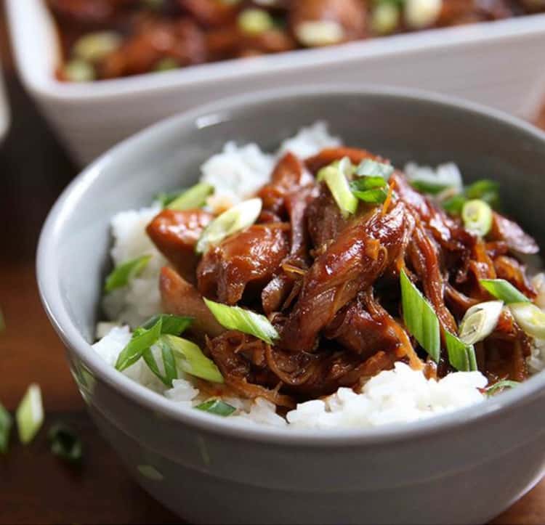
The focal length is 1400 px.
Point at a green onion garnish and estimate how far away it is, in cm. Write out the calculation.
Position in the image: (420, 317)
Edge pixels: (401, 271), (437, 361)
Apparent span = √((437 - 401)² + (361 - 271)²) = 97 px
Physical span ≈ 2.7 cm
Depth = focal length · physical span / apparent span = 1400 · 2.7 / 97 = 39.0 cm
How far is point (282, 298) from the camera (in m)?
0.394
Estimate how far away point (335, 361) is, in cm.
38.8
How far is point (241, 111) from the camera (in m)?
0.480
